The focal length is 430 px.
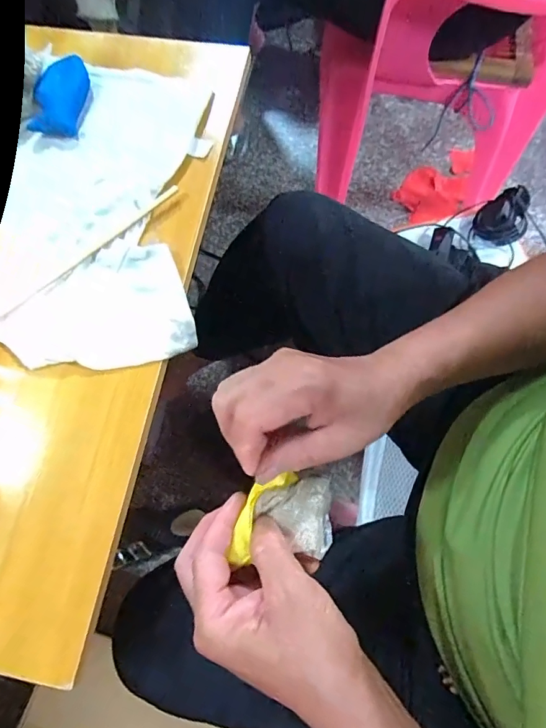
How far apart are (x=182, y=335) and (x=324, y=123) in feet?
2.225

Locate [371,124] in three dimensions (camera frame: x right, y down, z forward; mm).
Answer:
(235, -571, 1031)

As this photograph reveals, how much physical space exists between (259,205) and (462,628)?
36.13 inches

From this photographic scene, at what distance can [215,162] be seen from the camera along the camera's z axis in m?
0.422

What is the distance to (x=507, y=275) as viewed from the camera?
32.5cm

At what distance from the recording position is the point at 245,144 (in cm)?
103.9

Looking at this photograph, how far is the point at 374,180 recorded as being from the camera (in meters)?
0.999

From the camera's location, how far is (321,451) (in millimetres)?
252

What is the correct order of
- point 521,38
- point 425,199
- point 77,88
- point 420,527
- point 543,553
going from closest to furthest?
point 543,553
point 420,527
point 77,88
point 521,38
point 425,199

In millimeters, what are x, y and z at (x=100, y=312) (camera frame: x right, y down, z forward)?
(-156, -46, 391)

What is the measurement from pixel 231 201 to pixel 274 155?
15.8 centimetres

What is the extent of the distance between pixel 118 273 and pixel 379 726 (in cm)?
36.5

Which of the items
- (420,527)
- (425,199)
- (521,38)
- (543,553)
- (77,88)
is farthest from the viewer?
(425,199)

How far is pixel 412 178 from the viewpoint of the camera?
3.276 ft

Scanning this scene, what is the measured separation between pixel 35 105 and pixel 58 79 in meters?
0.035

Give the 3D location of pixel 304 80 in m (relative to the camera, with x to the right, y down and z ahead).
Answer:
(0.077, -0.696, 1.062)

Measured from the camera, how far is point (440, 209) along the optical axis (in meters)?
0.961

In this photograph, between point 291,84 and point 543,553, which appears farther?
point 291,84

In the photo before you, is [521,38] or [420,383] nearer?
[420,383]

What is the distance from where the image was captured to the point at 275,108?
1.065 metres

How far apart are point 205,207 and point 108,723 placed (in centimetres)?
66.5

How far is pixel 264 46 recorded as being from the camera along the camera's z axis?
1.016m

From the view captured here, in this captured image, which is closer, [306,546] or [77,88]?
[306,546]
